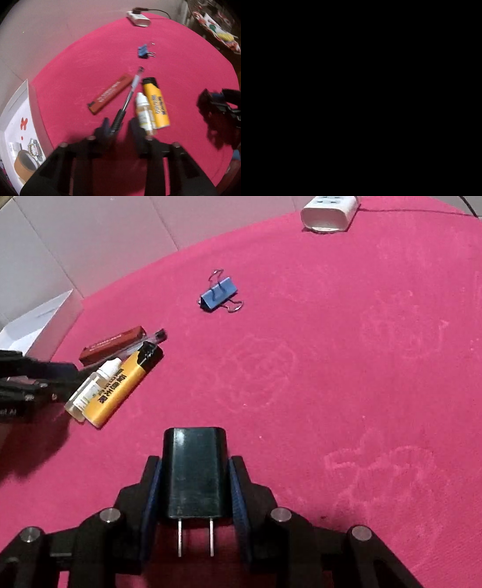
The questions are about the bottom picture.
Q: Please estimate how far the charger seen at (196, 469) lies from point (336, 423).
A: 0.069 metres
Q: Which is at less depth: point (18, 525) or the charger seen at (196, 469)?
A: the charger seen at (196, 469)
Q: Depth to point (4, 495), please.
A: 0.167 metres
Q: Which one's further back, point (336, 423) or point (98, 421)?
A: point (98, 421)
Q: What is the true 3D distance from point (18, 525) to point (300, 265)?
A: 0.334 metres
